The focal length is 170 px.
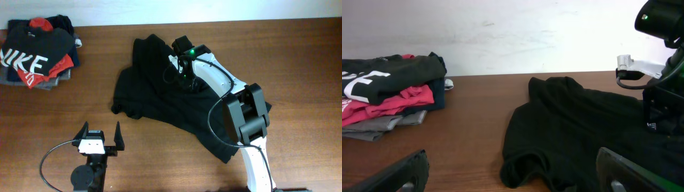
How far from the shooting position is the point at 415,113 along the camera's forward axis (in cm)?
39.4

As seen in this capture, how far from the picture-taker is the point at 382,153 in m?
0.315

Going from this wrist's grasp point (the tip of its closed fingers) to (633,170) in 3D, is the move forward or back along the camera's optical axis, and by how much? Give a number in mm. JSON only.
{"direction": "back", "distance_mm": 27}

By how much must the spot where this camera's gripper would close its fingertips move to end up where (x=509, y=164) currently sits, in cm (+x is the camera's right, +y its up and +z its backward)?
(-0.6, -7.8, -19.1)

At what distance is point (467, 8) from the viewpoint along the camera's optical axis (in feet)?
1.704

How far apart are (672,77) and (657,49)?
0.452 meters

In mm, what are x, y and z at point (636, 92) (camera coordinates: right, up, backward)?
(352, 11, -496)

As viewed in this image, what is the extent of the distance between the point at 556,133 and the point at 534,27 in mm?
362

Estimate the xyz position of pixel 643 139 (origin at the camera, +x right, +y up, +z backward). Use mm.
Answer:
(251, -82, -332)

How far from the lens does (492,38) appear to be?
56.5cm

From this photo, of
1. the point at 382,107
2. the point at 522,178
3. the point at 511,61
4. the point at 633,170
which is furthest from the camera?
the point at 511,61

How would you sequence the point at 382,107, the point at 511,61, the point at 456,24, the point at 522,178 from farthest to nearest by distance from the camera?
the point at 511,61
the point at 456,24
the point at 382,107
the point at 522,178

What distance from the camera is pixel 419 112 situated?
40.0 centimetres

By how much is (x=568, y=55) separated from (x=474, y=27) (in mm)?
331

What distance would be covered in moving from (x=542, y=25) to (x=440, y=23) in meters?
0.319

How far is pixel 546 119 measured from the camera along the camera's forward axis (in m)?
0.391

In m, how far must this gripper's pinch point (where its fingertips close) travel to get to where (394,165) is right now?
0.055

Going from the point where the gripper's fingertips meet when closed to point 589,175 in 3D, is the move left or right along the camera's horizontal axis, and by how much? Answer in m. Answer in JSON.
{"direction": "right", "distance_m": 0.119}

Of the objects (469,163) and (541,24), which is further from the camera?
(541,24)

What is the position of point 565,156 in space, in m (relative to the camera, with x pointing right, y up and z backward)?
(0.089, -0.105, -0.303)

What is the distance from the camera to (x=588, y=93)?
1.520ft

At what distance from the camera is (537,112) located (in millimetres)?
410

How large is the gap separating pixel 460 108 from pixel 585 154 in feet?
0.990

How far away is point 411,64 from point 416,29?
0.199 meters

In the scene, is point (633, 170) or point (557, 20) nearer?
point (633, 170)

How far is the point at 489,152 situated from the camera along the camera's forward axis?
1.029ft

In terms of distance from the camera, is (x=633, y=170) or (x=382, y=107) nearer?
(x=633, y=170)
